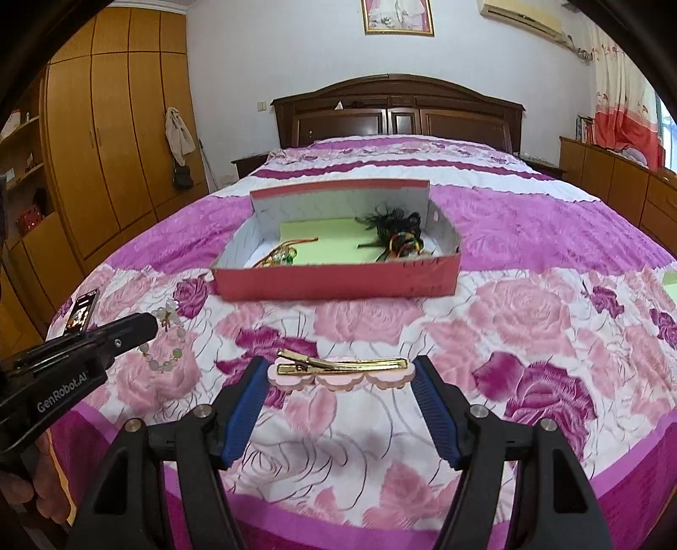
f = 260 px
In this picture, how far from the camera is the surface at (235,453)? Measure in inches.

2.5 inches.

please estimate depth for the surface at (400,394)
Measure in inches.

6.6 inches.

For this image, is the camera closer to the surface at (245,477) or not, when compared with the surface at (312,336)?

Yes.

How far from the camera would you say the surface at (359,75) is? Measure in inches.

58.2 inches.

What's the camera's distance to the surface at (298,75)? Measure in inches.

60.0 inches.

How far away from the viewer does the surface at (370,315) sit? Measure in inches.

9.6 inches.

